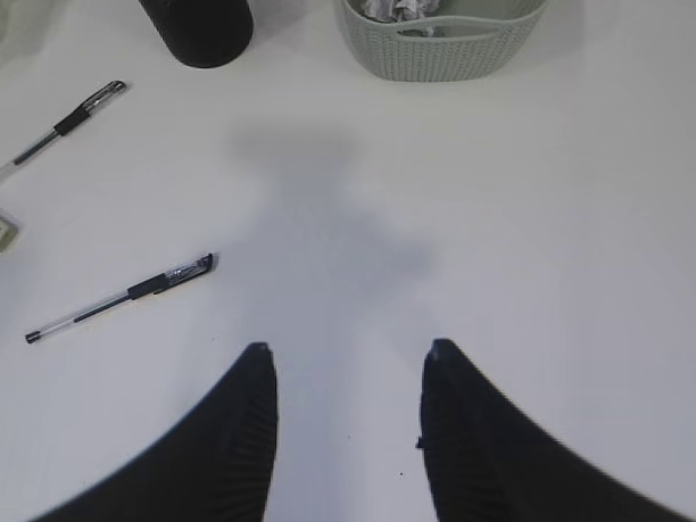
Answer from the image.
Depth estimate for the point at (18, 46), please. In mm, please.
501 millimeters.
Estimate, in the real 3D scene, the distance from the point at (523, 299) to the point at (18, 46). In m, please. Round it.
0.49 meters.
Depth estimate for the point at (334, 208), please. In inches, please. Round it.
17 inches.
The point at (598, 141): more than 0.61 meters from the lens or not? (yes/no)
No.
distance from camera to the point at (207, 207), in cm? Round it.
45 centimeters.
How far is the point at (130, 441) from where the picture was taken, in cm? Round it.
41 centimeters.
